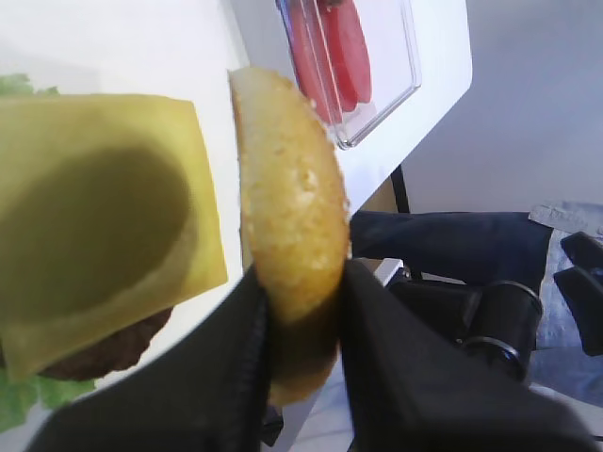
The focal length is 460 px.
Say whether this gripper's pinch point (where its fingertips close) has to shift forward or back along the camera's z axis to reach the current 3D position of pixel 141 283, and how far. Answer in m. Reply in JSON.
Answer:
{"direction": "forward", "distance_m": 0.048}

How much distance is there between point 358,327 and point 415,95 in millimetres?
435

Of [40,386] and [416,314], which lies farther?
[416,314]

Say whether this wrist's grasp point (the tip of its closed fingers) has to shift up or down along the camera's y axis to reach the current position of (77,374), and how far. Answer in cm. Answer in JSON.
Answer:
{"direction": "down", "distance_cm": 2.8}

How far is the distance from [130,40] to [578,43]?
5.592 ft

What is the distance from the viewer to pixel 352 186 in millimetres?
390

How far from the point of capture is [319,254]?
0.102 metres

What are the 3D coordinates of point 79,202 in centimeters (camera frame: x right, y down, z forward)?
(-7.1, 0.0, 14.9)

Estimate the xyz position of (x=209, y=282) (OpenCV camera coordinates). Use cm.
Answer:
(-4.0, 3.3, 19.6)

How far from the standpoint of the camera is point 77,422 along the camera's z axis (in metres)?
0.051

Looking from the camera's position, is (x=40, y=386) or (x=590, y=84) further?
(x=590, y=84)

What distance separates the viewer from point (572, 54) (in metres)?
1.552

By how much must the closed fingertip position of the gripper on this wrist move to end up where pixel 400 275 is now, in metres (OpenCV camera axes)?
(0.116, 0.057, 0.431)

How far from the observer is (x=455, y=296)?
49.7cm

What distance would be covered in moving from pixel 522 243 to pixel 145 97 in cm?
90.7

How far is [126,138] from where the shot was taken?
16.3cm

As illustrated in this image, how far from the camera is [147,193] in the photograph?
0.558 feet

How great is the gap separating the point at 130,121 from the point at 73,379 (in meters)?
0.089

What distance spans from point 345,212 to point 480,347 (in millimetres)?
385

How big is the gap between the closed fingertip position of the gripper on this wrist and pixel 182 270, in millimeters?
80

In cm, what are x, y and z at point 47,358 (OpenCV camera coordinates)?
(-7.7, 4.7, 14.1)

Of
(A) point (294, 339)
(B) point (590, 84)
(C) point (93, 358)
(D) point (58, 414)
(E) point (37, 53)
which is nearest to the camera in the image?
(D) point (58, 414)

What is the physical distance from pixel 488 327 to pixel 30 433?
39.5cm

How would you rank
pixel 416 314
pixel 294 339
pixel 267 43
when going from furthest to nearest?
pixel 416 314, pixel 267 43, pixel 294 339

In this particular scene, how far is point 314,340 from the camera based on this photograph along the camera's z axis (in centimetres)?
10.9

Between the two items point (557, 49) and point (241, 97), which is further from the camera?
point (557, 49)

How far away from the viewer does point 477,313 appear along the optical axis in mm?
472
